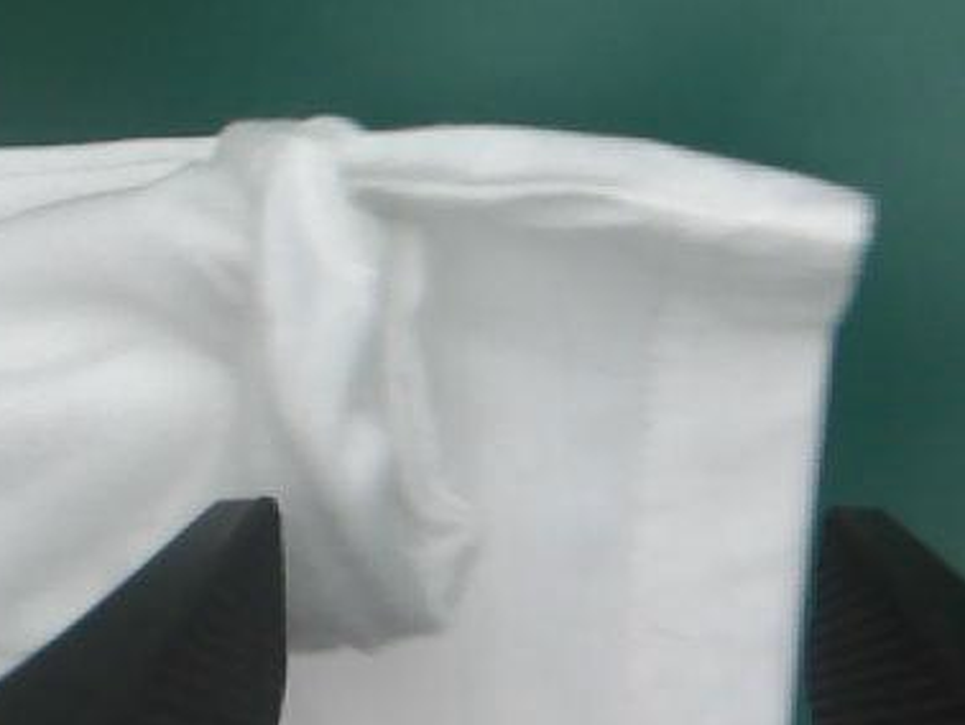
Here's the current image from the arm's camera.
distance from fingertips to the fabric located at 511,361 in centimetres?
approximately 5.7 cm
